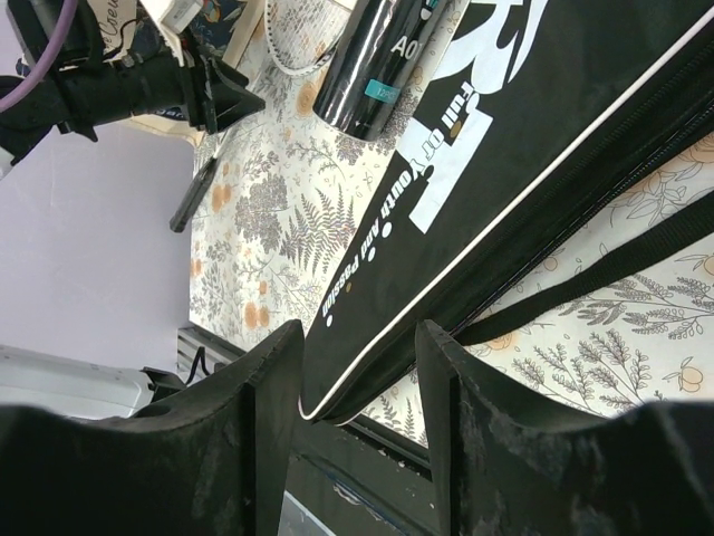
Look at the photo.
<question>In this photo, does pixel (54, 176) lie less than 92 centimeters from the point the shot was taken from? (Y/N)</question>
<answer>Y</answer>
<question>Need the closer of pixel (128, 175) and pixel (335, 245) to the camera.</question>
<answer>Pixel (335, 245)</answer>
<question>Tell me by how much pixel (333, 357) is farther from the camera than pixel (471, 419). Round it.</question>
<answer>29 centimeters</answer>
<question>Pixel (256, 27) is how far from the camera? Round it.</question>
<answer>61 centimeters</answer>
